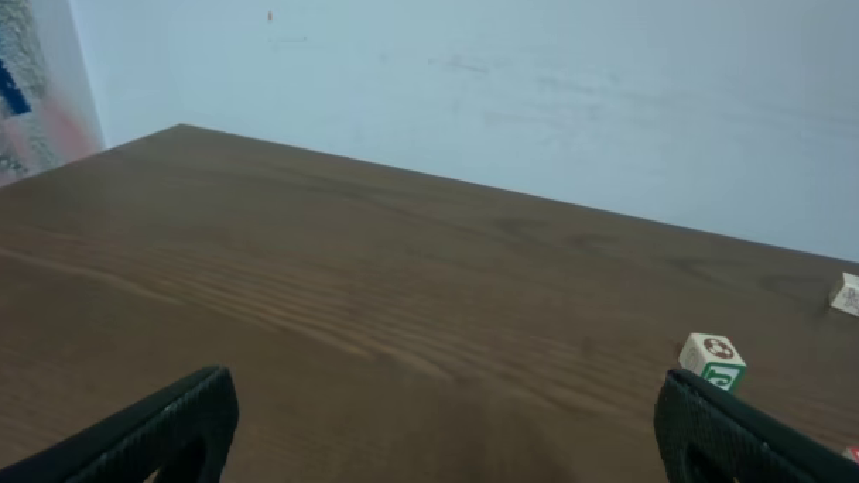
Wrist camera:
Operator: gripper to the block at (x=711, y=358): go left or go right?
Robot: right
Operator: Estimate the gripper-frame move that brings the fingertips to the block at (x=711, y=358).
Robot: right 19.4cm / down 15.6cm / forward 18.5cm
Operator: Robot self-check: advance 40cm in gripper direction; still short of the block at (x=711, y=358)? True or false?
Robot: false
